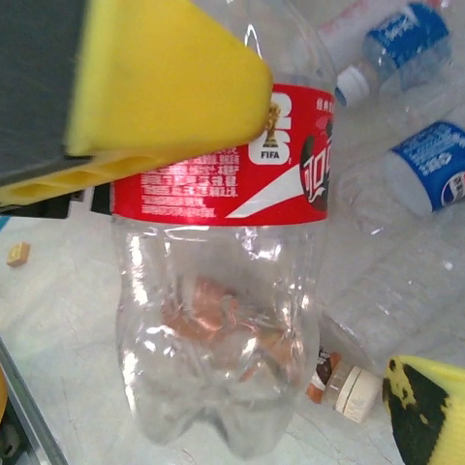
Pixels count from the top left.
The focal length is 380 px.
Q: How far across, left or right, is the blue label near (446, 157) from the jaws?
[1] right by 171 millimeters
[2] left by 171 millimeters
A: 1
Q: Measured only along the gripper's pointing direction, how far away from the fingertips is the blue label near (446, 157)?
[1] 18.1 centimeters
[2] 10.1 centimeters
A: 1
